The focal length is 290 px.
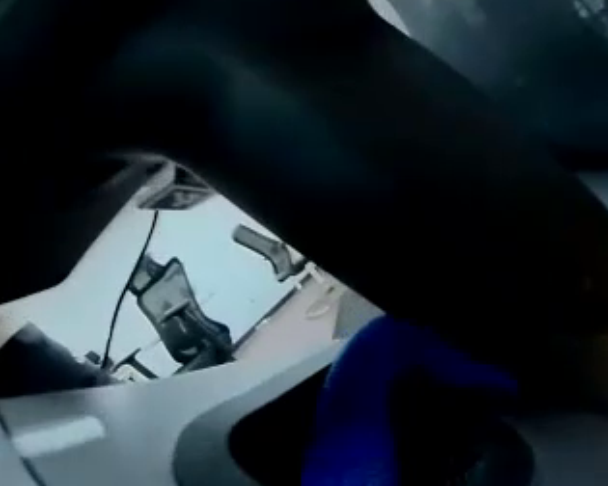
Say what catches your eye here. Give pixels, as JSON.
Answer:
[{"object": "blue cloth", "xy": [363, 461]}]

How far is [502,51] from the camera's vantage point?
25.9 cm

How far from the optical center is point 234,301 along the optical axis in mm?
3862

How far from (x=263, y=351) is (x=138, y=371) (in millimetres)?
1245

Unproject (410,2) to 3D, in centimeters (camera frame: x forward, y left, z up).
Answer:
(36.0, -16.0, 39.5)

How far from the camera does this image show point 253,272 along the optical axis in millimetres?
4007

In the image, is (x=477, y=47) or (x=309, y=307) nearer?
(x=477, y=47)

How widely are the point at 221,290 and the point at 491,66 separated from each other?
3.87 meters

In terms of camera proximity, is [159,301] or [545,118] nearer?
[545,118]

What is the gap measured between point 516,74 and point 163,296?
2.04 metres

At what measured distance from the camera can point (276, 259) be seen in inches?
94.55

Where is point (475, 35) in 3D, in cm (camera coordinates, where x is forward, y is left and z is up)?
(28.0, -21.8, 27.3)

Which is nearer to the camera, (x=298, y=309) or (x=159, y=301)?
(x=159, y=301)

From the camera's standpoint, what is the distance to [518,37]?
225mm

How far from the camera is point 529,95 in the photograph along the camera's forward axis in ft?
0.89

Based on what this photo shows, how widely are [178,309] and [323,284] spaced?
198.8cm

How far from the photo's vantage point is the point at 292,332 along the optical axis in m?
2.50

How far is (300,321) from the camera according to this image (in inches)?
103.82
